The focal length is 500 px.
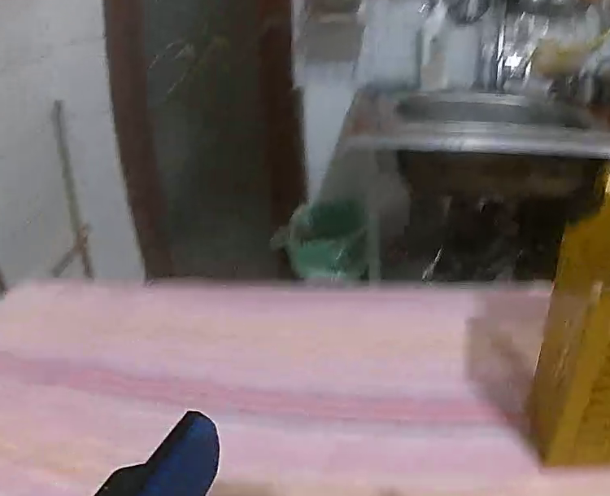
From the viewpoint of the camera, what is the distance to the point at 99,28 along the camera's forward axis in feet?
4.78

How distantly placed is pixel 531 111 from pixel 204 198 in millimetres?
1083

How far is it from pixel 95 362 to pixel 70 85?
149.3 centimetres

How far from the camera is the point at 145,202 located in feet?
5.69

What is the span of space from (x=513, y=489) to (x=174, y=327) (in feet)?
0.97

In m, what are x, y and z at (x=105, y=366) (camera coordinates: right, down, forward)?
(-0.165, 0.091, 0.376)

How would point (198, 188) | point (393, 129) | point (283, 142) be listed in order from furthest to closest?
point (198, 188), point (283, 142), point (393, 129)

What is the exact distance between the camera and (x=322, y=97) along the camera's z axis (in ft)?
4.83

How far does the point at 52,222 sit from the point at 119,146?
1.144 ft

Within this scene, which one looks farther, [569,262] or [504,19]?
[504,19]

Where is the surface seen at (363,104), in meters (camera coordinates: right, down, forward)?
(0.134, -0.348, 1.185)

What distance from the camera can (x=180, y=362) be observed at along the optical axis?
0.38 metres

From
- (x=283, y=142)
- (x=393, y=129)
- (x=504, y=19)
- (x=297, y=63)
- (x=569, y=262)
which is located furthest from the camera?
(x=283, y=142)

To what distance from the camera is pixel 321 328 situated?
401mm

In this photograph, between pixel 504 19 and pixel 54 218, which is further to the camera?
pixel 54 218

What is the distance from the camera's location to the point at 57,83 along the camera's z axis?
5.086ft

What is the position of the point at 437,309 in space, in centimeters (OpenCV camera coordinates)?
(11.1, 5.1, 40.8)

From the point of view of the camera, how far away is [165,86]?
1.54 m

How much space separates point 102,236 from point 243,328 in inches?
62.00

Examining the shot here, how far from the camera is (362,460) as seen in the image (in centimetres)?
28.1

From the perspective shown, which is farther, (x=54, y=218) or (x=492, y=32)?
(x=54, y=218)

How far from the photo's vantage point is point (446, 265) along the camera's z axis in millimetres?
1366

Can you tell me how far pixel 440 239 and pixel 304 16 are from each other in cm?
76.4
